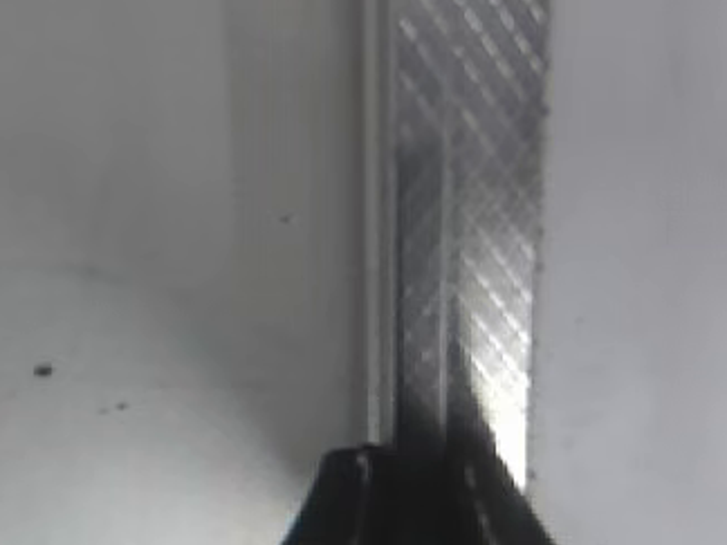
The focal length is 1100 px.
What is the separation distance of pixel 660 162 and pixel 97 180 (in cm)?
5.7

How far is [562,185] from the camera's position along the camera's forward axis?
0.368ft

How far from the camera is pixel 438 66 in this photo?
101 mm

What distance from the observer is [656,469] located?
0.128m

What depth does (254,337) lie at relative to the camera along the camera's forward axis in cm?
12.0

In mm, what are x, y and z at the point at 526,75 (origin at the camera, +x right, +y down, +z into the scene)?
(15, -19, 103)

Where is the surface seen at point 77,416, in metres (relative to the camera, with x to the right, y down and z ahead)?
(-0.031, 0.016, 0.121)

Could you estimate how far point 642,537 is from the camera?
13.2cm

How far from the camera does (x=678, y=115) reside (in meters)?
0.112

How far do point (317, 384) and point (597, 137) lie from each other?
4.0 cm

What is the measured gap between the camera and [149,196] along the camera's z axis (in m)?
0.109

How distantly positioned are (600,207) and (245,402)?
4.4cm

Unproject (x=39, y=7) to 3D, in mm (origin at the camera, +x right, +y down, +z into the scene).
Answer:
(-30, -25, 102)

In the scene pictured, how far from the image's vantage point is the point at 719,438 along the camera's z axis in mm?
128

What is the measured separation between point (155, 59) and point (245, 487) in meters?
0.051

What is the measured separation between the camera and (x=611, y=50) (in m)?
0.108
